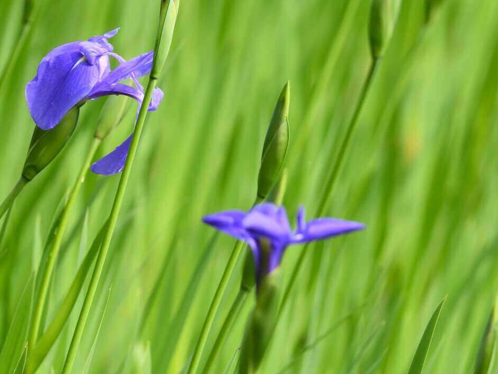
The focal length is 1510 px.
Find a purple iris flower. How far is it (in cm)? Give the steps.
Pixel: (276, 232)
Opposite edges: (206, 223), (363, 227)
Size in pixels = sqrt((363 - 206)^2 + (227 - 223)^2) = 157 px
Real size: about 7.7 cm
Depth = focal length * real size / size in pixels = 1510 * 7.7 / 157 = 74.1 cm
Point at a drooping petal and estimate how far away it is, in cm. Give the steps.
Pixel: (60, 84)
Opposite edges: (33, 120), (83, 42)
Size in pixels = sqrt((83 - 33)^2 + (120 - 42)^2) = 93 px
Real size: about 4.9 cm
Depth = focal length * real size / size in pixels = 1510 * 4.9 / 93 = 79.6 cm
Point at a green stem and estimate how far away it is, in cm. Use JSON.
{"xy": [100, 259], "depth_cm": 77.1}
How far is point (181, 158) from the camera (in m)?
1.313
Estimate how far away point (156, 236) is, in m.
1.231
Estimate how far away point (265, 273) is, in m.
0.783
